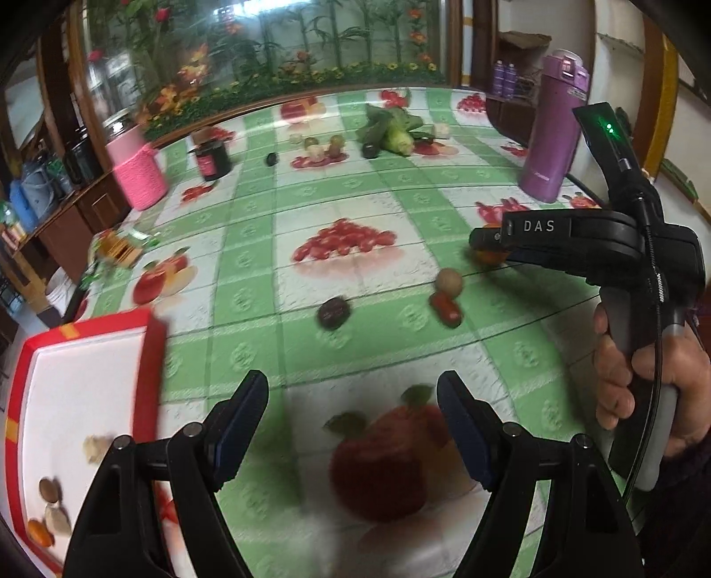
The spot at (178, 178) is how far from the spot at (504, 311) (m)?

0.565 metres.

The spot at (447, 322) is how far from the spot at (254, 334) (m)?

0.138 metres.

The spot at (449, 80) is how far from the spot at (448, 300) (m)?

1.471 metres.

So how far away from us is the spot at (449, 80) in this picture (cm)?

101.1 centimetres.

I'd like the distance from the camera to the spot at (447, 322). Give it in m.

0.180 metres.

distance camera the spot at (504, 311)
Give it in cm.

19.0 centimetres.

